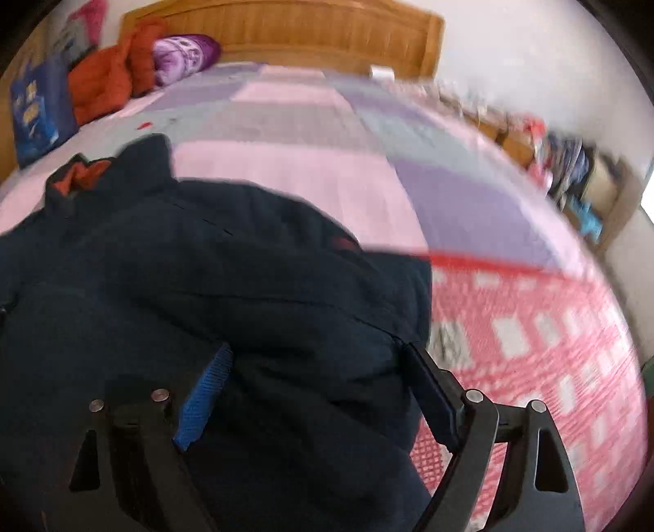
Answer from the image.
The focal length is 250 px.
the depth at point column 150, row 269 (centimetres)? 12.6 cm
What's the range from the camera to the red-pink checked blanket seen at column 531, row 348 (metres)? 0.176 m
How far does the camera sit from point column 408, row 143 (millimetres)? 425 mm
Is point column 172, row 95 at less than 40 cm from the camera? no
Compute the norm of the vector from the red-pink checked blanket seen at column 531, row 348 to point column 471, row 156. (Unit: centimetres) 50.0 cm
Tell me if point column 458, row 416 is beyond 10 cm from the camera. no
